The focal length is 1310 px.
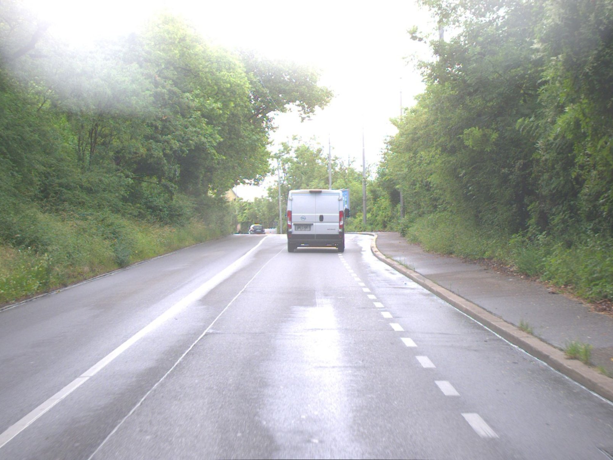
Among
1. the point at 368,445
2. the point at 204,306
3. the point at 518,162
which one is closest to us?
the point at 368,445

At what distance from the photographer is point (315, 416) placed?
31.3 ft

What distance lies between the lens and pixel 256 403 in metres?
10.2

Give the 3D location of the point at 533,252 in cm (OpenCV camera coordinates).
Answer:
(445, 44, 2576)

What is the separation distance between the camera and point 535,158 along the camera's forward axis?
29.2 metres

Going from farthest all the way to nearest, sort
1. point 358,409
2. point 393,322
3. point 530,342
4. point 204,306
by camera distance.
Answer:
point 204,306
point 393,322
point 530,342
point 358,409

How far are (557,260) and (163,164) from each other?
1189 inches

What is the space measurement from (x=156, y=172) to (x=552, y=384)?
1717 inches

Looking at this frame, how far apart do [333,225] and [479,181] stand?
952 centimetres

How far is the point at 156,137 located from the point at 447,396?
42.7 m

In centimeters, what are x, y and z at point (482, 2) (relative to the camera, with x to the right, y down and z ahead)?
(367, -472, 2737)

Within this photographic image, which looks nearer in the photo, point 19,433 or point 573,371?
point 19,433

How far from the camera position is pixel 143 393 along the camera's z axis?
10.8m

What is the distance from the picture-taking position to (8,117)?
28.2m

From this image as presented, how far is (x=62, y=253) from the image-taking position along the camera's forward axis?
99.8ft

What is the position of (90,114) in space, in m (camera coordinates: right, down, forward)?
(-6.60, -3.51, 40.24)

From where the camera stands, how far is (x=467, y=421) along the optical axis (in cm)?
932

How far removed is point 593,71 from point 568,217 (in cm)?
701

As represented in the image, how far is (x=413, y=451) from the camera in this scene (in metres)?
8.11

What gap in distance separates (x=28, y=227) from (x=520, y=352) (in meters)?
18.0

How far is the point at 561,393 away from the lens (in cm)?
1094

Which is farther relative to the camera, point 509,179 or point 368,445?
point 509,179

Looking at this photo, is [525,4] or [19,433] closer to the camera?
[19,433]
